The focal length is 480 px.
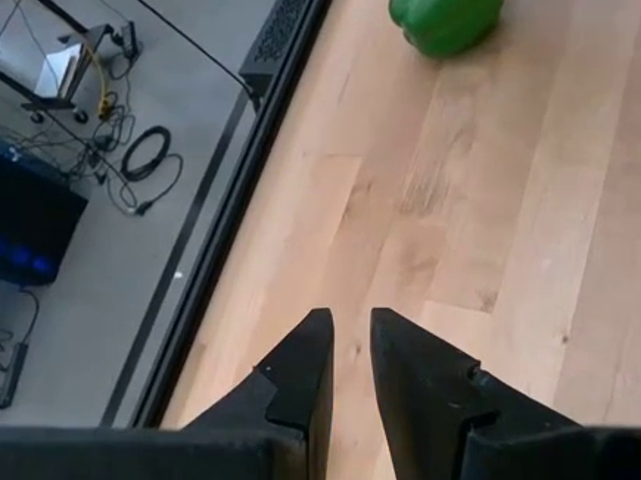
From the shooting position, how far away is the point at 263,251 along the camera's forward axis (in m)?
0.446

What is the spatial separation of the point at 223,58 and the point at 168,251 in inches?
37.29

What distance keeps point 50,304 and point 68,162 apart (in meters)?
0.825

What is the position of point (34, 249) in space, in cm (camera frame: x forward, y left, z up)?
(214.0, 131.4, -4.4)

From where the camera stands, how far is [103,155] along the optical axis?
2408mm

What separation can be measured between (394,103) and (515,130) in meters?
0.114

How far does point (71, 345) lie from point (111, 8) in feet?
7.006

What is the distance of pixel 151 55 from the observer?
8.418ft

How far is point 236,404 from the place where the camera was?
6.4 centimetres

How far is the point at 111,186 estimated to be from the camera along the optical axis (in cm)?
225.2

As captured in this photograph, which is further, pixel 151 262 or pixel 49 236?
pixel 49 236

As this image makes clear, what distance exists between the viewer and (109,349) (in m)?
1.805

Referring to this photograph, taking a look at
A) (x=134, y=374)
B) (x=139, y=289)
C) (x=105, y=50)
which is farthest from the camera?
(x=105, y=50)

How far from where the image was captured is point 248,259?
452 millimetres

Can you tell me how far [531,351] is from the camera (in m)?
0.298

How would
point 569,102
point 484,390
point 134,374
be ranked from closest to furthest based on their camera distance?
1. point 484,390
2. point 569,102
3. point 134,374

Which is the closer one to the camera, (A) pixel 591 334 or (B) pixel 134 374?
(A) pixel 591 334

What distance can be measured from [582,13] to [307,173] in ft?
0.833

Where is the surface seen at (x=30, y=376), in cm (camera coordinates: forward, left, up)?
(200.8, 126.5, -59.3)

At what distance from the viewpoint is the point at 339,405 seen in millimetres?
347

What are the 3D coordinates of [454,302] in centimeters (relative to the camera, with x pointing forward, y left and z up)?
(33.5, -9.3, -4.4)

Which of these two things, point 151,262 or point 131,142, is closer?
point 151,262

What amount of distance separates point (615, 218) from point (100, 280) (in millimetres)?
2051
